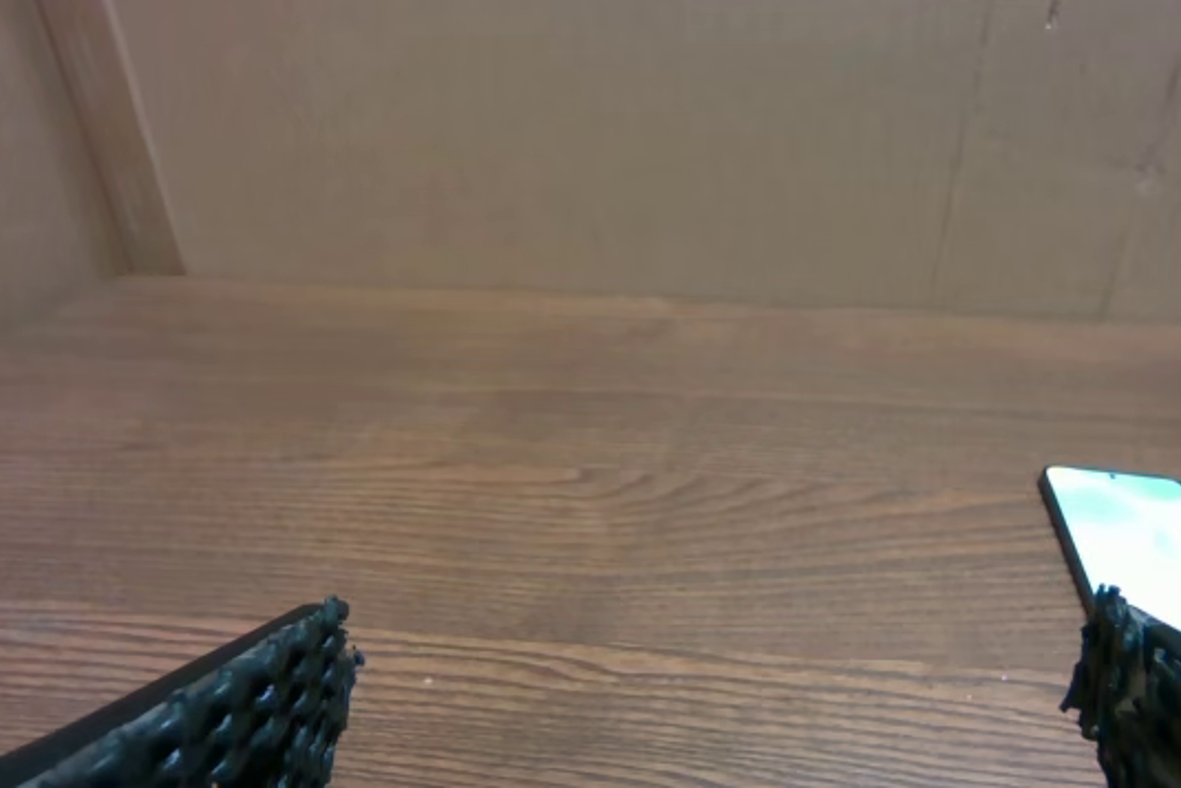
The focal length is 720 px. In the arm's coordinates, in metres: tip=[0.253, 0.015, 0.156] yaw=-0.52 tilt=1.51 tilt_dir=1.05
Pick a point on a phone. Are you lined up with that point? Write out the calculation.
Phone: at (1140, 537)
Spot straight below the gripper: below the image
Gap right in the image ≈ 0.228 m
Gap up in the image ≈ 0.207 m
Image right, in the arm's axes = (cos(yaw), sin(yaw)) = (cos(-0.52), sin(-0.52)) = (0.868, -0.497)
Image up, in the arm's axes = (-sin(yaw), cos(yaw)) = (0.497, 0.868)
Move = gap right × image right + gap up × image up = 0.228 × (0.868, -0.497) + 0.207 × (0.497, 0.868) = (0.301, 0.066) m
New position = tip + move = (0.253, 0.015) + (0.301, 0.066) = (0.554, 0.081) m
Length of the move = √(0.301² + 0.066²) = 0.308 m
Lined up (within 0.02 m)? 0.308 ≥ 0.02, so no
